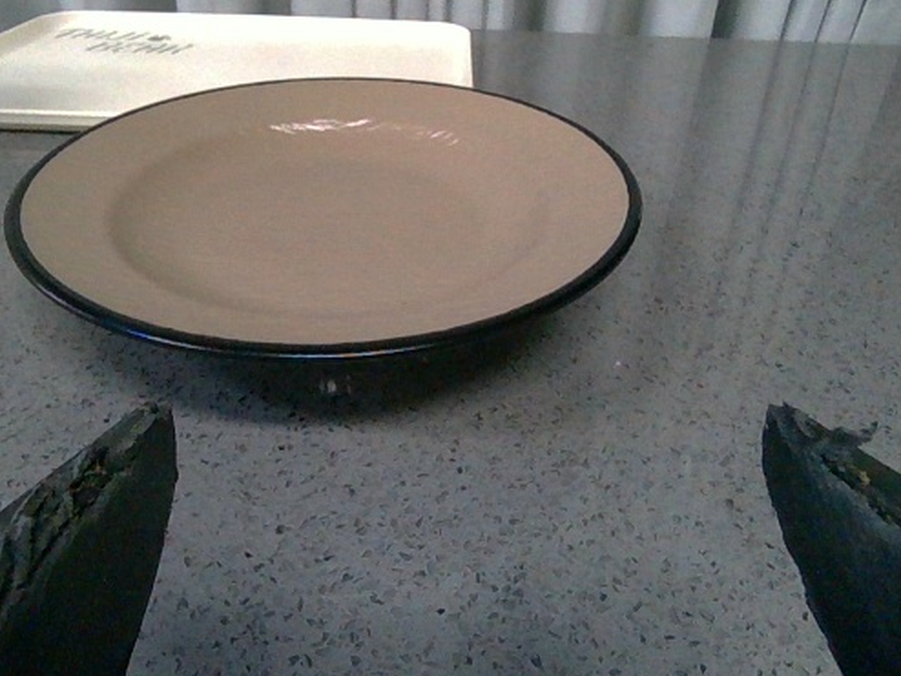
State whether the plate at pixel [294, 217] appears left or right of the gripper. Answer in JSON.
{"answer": "left"}
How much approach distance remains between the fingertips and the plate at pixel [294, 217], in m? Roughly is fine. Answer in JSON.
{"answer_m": 0.20}
